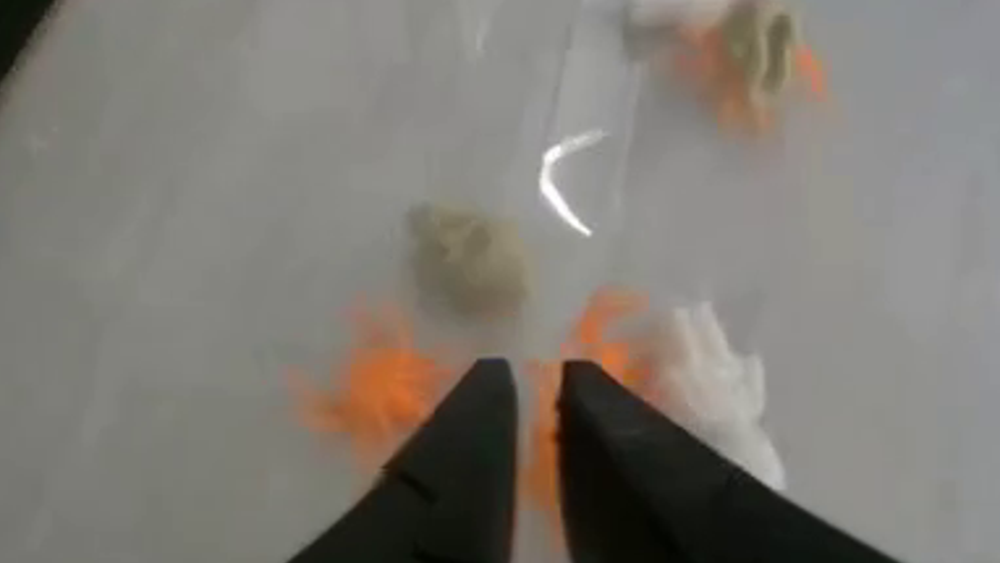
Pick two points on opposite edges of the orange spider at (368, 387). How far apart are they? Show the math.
Real size ≈ 2.2 cm
Endpoints: (323, 431), (412, 346)
Size in the image = sqrt((412 - 323)^2 + (431 - 346)^2) = 123 px
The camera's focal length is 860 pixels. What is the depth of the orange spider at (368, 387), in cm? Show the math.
Distance from the camera = focal length * real size / size in the image = 860 * 2.2 / 123 = 15.4 cm
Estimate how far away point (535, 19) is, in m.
0.201
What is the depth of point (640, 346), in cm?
14.7
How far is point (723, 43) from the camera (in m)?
0.184
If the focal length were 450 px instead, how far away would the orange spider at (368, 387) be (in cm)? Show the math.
Distance from the camera = focal length * real size / size in the image = 450 * 2.2 / 123 = 8.0 cm
